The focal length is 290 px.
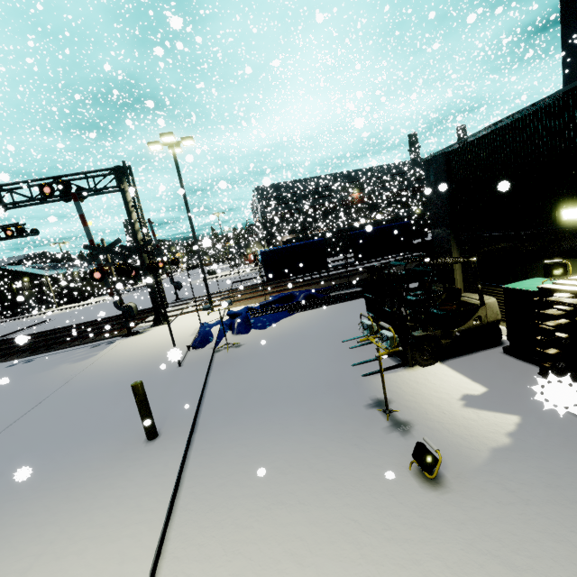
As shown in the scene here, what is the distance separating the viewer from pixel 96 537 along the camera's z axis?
146 inches

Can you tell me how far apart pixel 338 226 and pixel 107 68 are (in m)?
58.2

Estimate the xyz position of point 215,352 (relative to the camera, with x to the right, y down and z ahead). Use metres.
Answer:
(-2.60, 2.31, 10.34)

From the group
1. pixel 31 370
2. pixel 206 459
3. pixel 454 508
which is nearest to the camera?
pixel 454 508

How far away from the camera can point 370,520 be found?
338 centimetres

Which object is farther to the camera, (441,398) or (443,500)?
(441,398)

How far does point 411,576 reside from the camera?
9.11 ft

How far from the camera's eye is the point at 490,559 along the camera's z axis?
9.15 feet

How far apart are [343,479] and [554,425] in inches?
126

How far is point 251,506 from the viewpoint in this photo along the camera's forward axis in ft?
12.7

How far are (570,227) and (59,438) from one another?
1174 cm

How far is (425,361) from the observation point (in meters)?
6.54

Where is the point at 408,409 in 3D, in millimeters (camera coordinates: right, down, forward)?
(2169, 2185, 5199)

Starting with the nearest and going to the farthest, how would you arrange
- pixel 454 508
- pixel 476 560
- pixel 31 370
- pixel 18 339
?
1. pixel 476 560
2. pixel 454 508
3. pixel 18 339
4. pixel 31 370

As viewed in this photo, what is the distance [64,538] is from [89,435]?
9.18 ft

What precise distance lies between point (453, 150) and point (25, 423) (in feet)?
45.3

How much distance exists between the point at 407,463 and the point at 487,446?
1.17m

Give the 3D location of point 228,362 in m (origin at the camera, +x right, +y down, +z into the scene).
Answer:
(-1.91, 2.36, 9.17)

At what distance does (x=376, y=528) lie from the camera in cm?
327

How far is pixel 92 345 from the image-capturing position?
628 inches

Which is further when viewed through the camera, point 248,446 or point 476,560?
point 248,446

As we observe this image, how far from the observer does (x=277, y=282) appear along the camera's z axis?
23.5m

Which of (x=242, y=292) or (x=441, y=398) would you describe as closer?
(x=441, y=398)
